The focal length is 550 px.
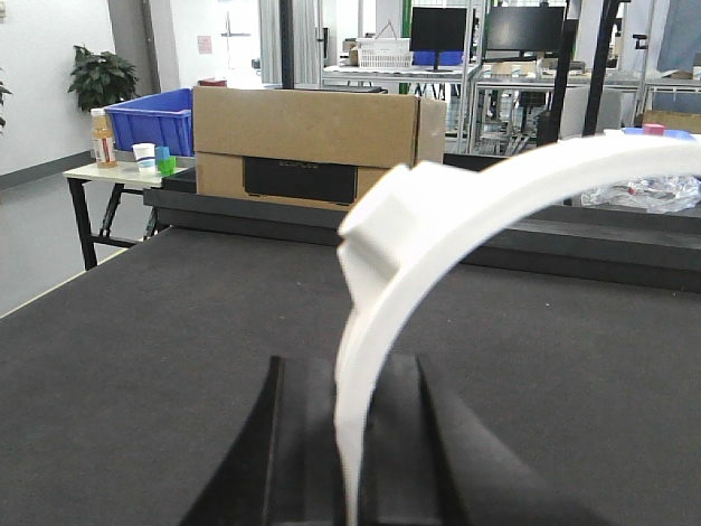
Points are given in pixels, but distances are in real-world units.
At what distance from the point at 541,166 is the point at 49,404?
690 millimetres

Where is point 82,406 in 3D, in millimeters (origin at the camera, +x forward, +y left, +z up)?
(631, 303, -162)

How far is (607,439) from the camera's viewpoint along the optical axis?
582mm

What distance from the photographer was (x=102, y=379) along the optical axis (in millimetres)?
678

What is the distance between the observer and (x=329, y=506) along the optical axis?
0.077 meters

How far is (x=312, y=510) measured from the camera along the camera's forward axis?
7.6cm

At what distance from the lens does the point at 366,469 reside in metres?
0.084

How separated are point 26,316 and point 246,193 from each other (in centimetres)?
44.0

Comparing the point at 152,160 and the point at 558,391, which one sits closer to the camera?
the point at 558,391

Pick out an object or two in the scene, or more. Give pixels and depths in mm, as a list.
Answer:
- orange bottle (104, 134): 1705 mm
- white cup (143, 158): 1686 mm
- small green block (166, 163): 1650 mm
- thicker collar (382, 225): 89 mm
- blue bin (160, 121): 1718 mm

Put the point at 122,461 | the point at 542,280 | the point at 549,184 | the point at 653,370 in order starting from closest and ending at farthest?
1. the point at 549,184
2. the point at 122,461
3. the point at 653,370
4. the point at 542,280

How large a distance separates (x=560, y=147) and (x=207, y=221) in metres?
1.094

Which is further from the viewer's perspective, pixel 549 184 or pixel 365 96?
pixel 365 96

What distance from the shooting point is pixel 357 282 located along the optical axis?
0.102 meters

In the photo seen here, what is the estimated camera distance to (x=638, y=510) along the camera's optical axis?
0.502 m

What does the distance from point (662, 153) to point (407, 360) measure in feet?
0.188

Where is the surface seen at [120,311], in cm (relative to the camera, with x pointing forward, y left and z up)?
(84.0, 34.8, -7.3)

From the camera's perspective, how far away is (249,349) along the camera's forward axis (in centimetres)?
73.4
